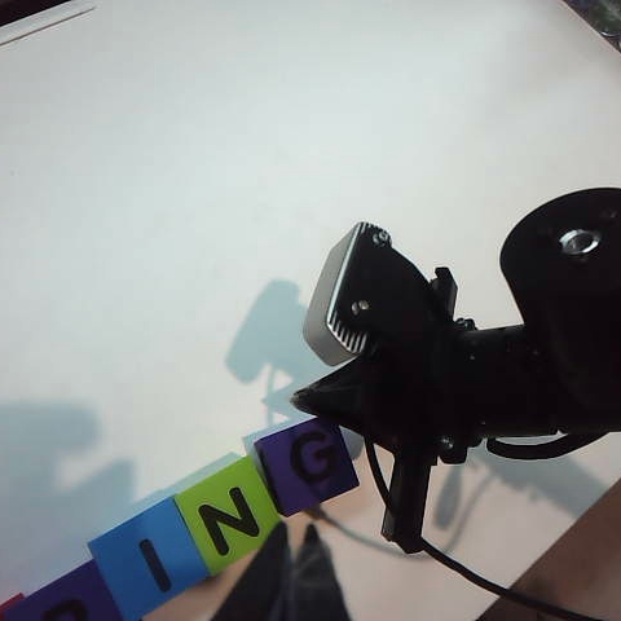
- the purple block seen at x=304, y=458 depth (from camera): 14.5 inches.
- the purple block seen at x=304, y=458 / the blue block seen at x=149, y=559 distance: 4.1 inches.
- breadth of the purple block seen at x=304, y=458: 2.1 inches.
